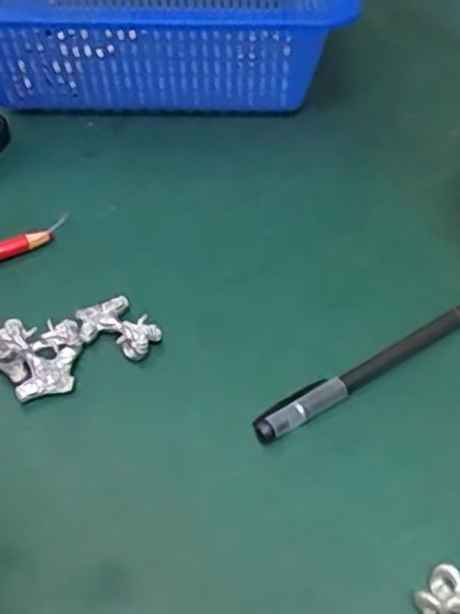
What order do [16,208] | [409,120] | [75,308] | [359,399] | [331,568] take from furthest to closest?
[409,120] > [16,208] > [75,308] > [359,399] > [331,568]

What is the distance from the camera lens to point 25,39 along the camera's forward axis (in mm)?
417

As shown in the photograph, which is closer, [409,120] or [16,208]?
[16,208]

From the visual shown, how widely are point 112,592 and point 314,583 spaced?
0.074 metres

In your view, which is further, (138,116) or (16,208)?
(138,116)

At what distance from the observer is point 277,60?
0.438 m

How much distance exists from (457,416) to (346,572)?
87 mm

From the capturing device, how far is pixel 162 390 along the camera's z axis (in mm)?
342

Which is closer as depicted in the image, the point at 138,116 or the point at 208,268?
the point at 208,268

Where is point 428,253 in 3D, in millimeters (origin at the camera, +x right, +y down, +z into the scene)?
(106, -29, 393)

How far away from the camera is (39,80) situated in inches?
18.07

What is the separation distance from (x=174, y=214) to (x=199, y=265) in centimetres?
4.2

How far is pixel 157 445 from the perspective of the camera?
0.321 meters

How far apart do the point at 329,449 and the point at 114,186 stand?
20.6 cm

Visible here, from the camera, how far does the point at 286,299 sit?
375 millimetres

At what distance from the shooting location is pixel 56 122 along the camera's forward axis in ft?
1.568

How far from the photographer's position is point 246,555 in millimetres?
289

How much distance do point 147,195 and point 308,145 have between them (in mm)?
108

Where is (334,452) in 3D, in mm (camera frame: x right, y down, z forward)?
(44, 61, 317)

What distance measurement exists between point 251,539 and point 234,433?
4.8 centimetres

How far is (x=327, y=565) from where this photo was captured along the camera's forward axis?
28.6 cm

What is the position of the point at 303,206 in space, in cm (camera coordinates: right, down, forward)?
(4.3, -5.8, 42.3)

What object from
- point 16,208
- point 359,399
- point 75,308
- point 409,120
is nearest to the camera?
point 359,399
